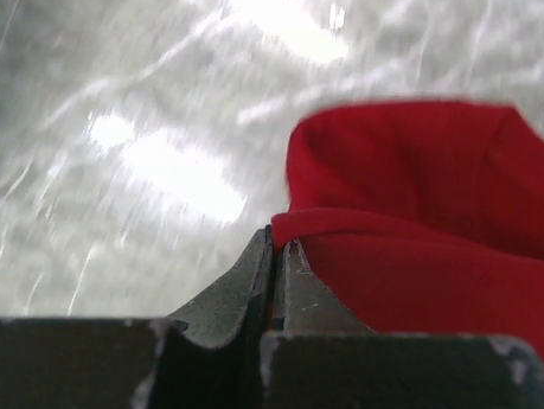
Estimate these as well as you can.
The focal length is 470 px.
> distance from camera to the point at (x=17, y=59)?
234 mm.
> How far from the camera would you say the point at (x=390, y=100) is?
215 mm.
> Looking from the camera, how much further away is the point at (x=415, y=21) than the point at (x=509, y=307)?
44 mm.
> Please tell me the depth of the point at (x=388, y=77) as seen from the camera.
213 mm.
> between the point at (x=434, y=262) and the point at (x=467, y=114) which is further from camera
The point at (x=467, y=114).
